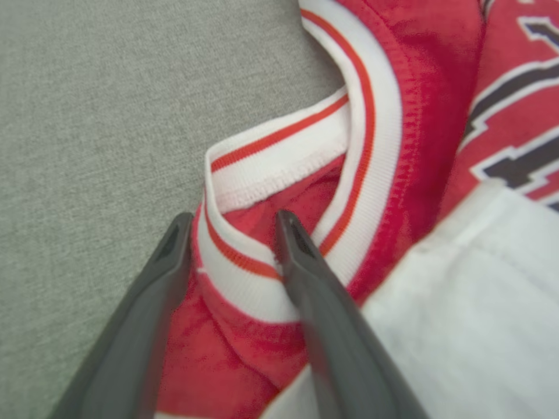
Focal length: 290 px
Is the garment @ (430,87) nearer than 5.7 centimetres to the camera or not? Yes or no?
no
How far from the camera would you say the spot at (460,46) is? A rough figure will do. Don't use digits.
eleven centimetres
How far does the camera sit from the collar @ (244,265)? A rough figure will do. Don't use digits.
nine centimetres
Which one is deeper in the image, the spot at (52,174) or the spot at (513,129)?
the spot at (52,174)
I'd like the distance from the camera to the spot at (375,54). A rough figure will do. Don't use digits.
eleven centimetres
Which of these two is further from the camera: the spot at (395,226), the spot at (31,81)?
the spot at (31,81)
